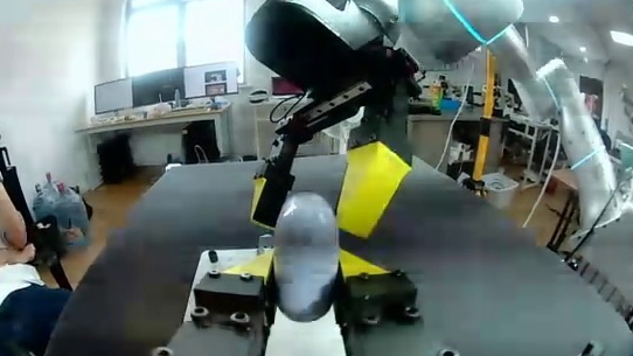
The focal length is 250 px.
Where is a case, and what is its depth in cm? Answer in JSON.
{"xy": [305, 238], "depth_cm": 7.8}
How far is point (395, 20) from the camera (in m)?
0.199
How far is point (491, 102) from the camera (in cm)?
78.0
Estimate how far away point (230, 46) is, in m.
2.477
